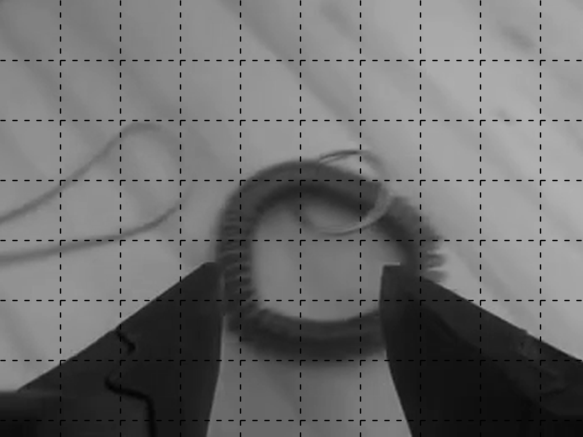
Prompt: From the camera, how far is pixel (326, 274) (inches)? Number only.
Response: 5.1

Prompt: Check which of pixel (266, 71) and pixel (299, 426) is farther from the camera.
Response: pixel (266, 71)

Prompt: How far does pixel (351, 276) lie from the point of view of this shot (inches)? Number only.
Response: 5.1

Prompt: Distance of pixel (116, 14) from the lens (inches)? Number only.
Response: 5.8

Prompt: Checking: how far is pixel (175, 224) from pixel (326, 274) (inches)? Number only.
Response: 1.5

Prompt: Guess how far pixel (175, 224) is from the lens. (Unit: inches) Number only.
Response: 5.1

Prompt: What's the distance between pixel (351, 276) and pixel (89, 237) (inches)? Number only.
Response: 2.4

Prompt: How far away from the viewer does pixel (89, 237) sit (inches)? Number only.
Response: 4.9

